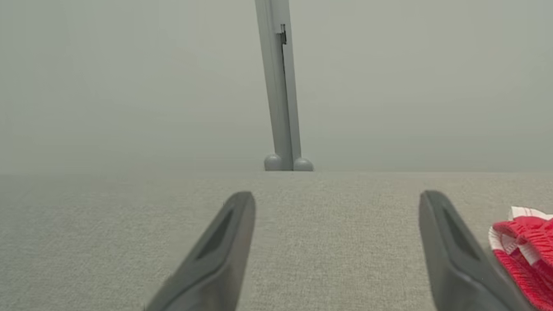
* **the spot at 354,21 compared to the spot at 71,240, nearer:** the spot at 71,240
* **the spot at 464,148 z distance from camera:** 74.7 centimeters
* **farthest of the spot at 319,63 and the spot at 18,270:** the spot at 319,63
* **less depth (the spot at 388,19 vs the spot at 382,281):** the spot at 382,281
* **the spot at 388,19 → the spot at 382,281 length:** 50.9 centimeters
